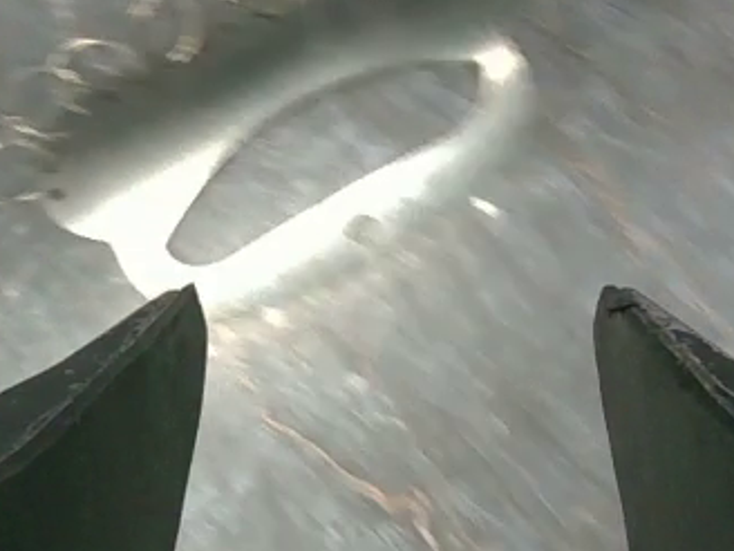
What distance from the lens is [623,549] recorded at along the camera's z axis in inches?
9.72

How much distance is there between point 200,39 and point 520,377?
0.441ft

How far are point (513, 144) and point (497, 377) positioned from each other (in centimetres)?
6.4

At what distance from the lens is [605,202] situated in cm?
26.0

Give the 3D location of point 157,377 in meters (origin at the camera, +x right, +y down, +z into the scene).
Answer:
(-0.026, 0.012, 0.123)

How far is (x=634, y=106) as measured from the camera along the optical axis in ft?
0.862

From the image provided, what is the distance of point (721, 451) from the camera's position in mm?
92

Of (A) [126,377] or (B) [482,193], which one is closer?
(A) [126,377]

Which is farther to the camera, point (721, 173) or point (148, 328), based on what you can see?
point (721, 173)

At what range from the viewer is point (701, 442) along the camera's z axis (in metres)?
0.098

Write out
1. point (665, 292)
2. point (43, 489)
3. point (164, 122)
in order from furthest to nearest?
point (164, 122) > point (665, 292) > point (43, 489)

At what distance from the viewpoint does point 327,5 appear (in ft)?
0.917

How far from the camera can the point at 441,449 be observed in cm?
25.7

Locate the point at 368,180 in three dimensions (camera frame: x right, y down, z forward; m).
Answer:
(0.001, -0.027, 0.270)

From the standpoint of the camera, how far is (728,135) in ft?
0.846

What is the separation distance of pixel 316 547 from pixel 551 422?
6.9 centimetres

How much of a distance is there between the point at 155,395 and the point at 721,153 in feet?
0.620

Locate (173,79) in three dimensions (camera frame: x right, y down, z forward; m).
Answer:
(-0.056, -0.058, 0.283)

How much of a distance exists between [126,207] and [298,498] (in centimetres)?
9.5

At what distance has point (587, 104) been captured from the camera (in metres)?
0.265

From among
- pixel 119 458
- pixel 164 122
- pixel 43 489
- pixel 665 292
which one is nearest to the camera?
pixel 43 489

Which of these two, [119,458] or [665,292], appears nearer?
[119,458]

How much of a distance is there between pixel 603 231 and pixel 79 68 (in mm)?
160
